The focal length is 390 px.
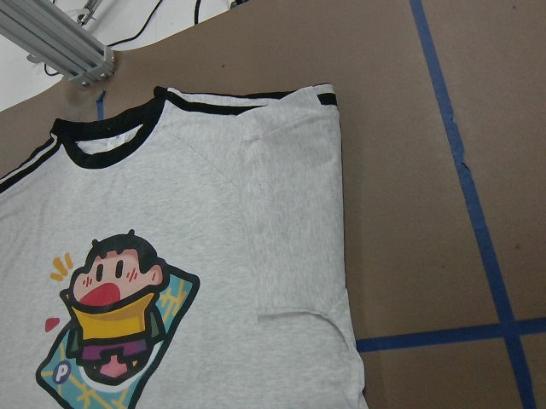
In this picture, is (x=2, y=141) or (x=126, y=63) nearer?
(x=126, y=63)

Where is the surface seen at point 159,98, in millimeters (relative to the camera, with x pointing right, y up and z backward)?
(-137, 126, -474)

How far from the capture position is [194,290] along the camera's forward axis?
39.1 centimetres

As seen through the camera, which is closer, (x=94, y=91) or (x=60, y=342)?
(x=60, y=342)

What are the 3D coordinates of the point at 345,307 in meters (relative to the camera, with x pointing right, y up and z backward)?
(0.058, -0.085, -0.324)

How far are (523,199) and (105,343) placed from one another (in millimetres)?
415

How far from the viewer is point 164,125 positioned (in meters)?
0.466

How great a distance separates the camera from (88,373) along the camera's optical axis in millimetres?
411

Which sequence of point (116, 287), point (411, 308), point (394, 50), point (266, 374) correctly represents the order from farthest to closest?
point (116, 287) → point (394, 50) → point (266, 374) → point (411, 308)

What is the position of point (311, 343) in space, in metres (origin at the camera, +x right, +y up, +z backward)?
(0.032, -0.118, -0.329)

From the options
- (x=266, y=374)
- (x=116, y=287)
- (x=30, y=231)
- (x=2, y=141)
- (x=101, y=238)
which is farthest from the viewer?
(x=2, y=141)

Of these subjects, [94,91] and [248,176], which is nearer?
[248,176]

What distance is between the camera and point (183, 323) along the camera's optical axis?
0.385 meters

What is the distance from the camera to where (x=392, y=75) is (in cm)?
37.7

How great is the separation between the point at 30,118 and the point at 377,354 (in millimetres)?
570

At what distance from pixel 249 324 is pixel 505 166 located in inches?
9.99

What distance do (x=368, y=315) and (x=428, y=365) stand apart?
56mm

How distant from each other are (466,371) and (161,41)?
0.497m

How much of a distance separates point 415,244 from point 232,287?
170 millimetres

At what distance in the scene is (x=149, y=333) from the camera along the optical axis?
0.397 metres

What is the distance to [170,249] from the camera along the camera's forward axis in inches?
16.39

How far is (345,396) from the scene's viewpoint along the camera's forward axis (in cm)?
30.5

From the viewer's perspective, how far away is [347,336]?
0.314 metres
